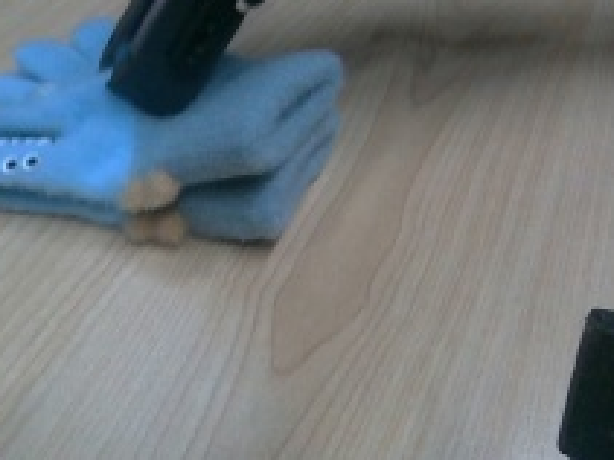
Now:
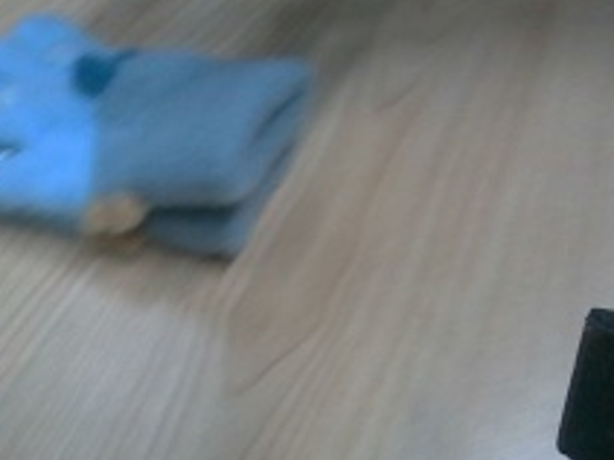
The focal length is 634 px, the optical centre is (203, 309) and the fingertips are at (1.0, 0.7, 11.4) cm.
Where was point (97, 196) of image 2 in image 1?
[135, 175]
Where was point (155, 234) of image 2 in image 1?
[197, 218]
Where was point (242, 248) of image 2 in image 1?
[284, 233]
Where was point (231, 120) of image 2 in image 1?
[259, 98]
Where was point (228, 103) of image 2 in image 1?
[258, 86]
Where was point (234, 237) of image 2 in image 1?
[274, 219]
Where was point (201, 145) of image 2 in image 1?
[231, 120]
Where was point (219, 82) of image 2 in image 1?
[251, 74]
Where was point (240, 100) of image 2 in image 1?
[268, 83]
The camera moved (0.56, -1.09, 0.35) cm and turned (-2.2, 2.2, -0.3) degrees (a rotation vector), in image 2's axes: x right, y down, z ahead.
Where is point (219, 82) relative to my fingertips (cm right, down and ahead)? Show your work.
Match in image 1: (251, 74)
Lens distortion: small
With the camera's turn undone = (251, 74) rotated by (2.2, -2.2, 0.3) degrees = (228, 47)
Shift in y = 47 - 82 = -35 px
Pixels from centre = 47 - 309 = -262 px
Depth = (focal length * move down - pixels from centre * move ahead) / shift = (634 * (-1.09) - (-262) * 0.35) / (-35) = (-691.06 - (-91.7)) / (-35) = -599.36 / (-35) = 17.1 cm
Right of the camera = (x - centre x) * depth / focal length = (219 - 203) * 17.1 / 634 = 0.4 cm
Down from the camera = (y - centre y) * depth / focal length = (82 - 309) * 17.1 / 634 = -6.1 cm
From the fingertips = (right, down, depth) - fingertips = (0.4, -6.1, 17.1) - (1.0, 0.7, 11.4) = (-0.6, -6.8, 5.7) cm
Between the fingers? no
